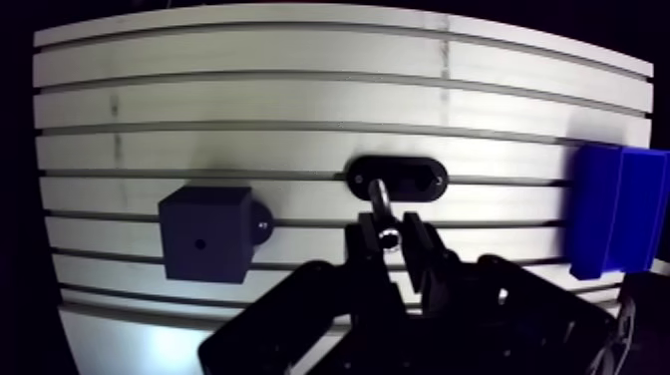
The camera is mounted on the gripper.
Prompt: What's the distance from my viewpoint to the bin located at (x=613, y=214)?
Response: Close to 12.8in.

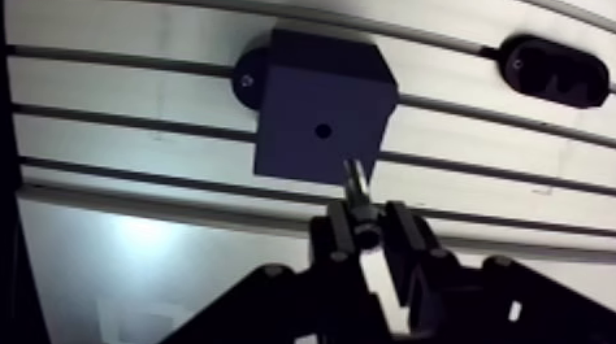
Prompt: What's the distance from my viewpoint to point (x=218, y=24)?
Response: Close to 12.8in.

